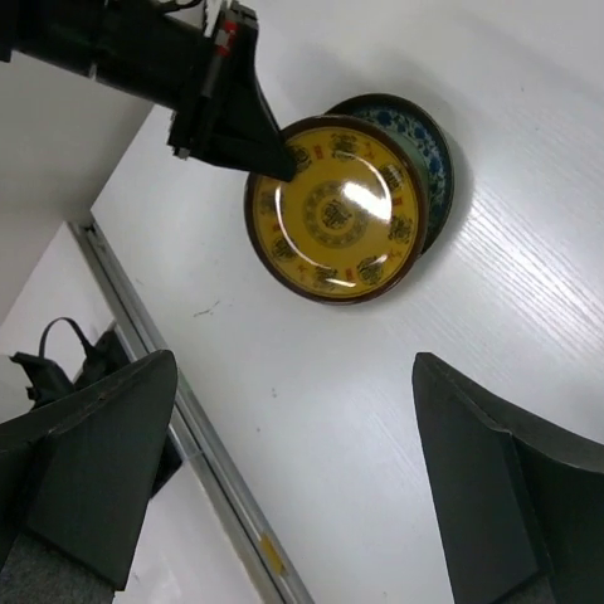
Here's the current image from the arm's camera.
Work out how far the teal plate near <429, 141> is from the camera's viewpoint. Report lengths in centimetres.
38.0
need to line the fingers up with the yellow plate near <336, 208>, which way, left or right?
right
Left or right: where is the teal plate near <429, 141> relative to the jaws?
right
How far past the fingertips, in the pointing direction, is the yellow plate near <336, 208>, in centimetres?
23.5
